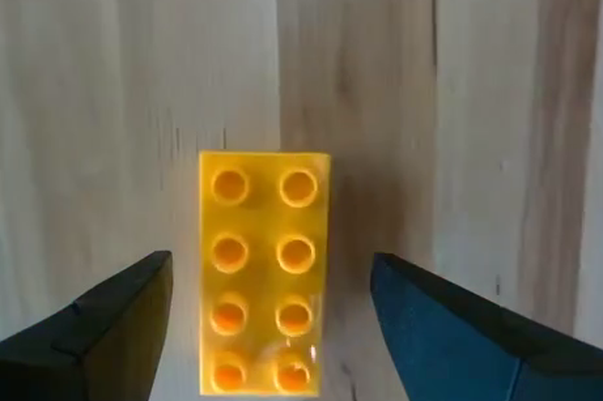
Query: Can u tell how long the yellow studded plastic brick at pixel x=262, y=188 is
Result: 6.0 centimeters
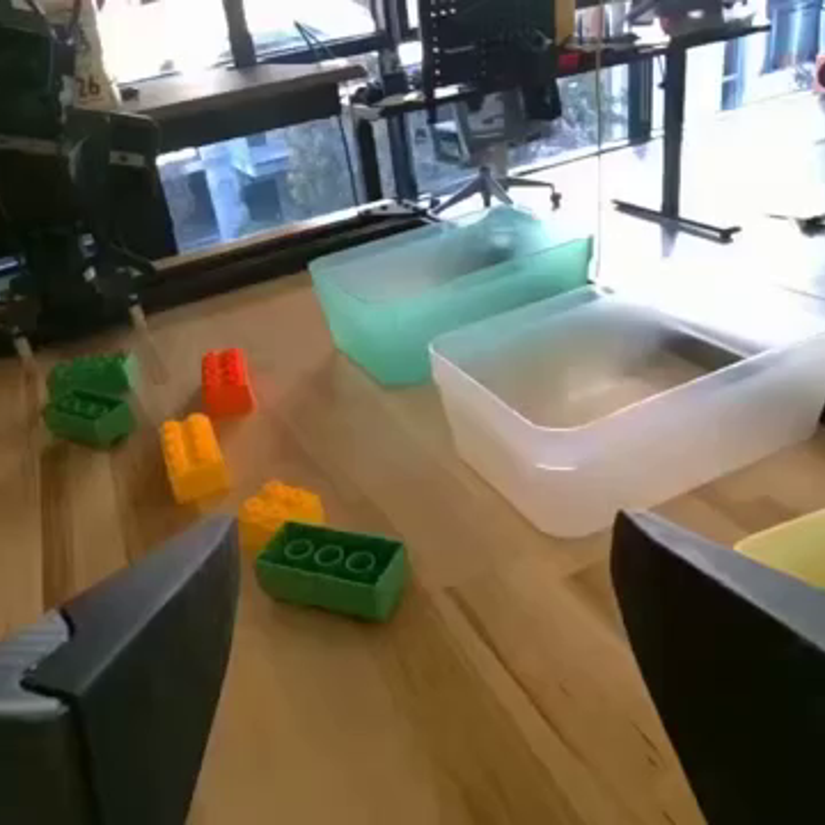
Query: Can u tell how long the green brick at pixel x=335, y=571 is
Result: 6.6 centimeters
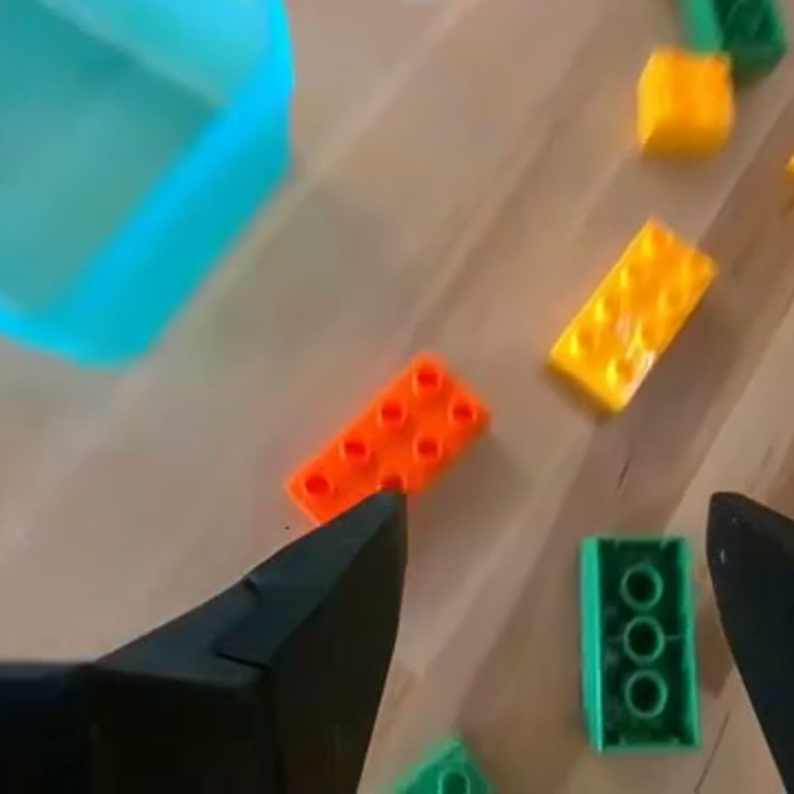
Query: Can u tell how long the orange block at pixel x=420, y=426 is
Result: 6.4 centimeters
